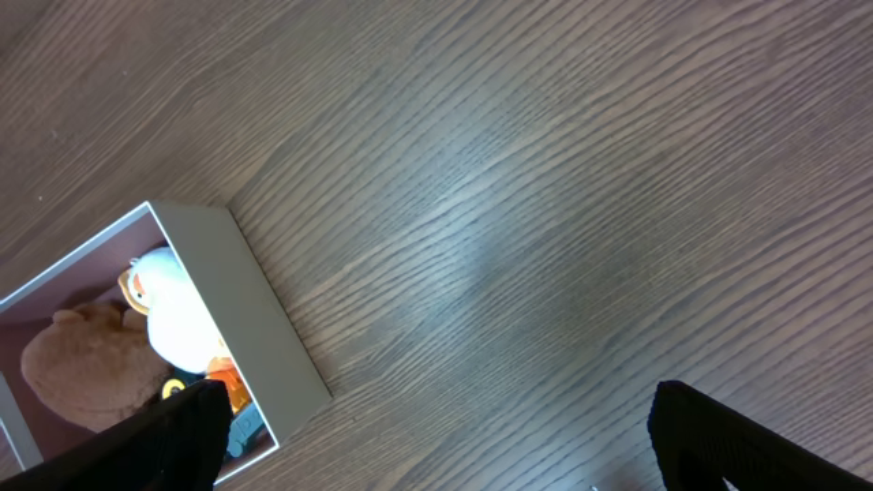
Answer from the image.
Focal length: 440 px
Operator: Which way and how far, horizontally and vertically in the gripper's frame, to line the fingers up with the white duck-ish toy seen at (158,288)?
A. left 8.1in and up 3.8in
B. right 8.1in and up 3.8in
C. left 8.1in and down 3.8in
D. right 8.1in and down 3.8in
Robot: C. left 8.1in and down 3.8in
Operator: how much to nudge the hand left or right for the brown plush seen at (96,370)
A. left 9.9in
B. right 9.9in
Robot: A. left 9.9in
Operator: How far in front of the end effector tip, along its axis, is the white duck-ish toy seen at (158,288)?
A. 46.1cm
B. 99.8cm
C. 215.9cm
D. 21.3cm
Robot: D. 21.3cm
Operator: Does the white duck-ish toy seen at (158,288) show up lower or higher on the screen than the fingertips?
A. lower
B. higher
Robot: B. higher
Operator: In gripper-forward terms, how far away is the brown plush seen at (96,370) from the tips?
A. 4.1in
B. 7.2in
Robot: B. 7.2in
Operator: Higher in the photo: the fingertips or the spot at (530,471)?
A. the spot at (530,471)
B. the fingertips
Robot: B. the fingertips
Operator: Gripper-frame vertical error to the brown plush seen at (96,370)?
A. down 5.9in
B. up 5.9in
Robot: A. down 5.9in
